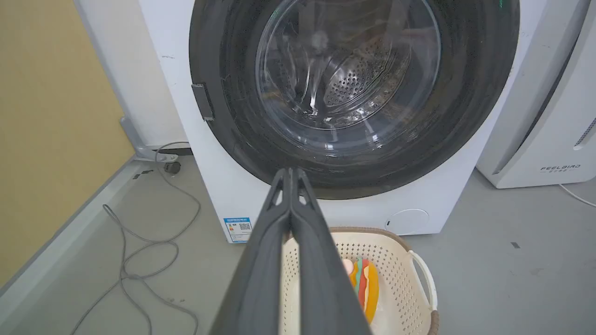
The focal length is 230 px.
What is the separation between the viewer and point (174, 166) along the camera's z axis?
100.2cm

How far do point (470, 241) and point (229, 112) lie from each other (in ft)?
2.42

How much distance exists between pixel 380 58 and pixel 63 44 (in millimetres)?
958

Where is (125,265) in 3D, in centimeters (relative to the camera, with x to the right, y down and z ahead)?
(-51.1, 31.3, 66.1)

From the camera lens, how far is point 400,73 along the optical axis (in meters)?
0.41

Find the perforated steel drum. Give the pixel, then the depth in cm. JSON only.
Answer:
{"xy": [354, 83], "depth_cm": 42.5}

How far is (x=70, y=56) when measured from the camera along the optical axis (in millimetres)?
705

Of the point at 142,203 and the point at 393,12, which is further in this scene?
the point at 142,203

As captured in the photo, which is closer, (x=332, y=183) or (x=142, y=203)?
(x=332, y=183)

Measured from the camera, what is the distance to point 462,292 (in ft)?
1.74

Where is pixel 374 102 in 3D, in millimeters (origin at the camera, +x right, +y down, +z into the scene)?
(154, -117, 443)

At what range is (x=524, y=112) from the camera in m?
0.64

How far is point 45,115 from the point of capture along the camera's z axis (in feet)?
2.10

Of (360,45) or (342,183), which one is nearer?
(360,45)

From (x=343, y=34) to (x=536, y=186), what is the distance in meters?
0.92

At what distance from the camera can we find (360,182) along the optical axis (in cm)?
46.8

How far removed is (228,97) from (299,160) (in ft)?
0.58

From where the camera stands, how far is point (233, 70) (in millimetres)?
357
